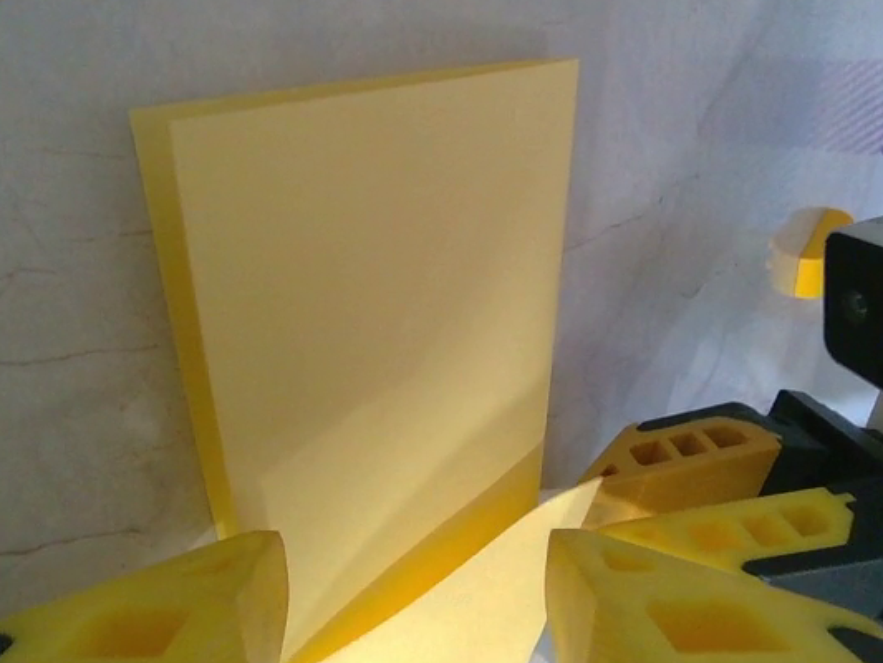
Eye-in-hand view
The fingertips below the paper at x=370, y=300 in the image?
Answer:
yes
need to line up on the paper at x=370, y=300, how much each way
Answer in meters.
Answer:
0.007 meters left, 0.032 meters up
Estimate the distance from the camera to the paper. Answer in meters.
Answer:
0.099 meters
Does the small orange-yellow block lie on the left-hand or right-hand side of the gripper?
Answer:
right
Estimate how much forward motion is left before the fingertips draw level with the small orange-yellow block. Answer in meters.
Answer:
0.323 meters
